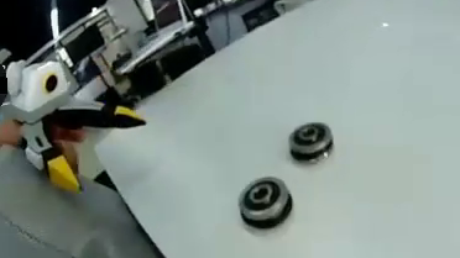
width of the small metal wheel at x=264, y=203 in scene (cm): 4
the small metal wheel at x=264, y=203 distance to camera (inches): 8
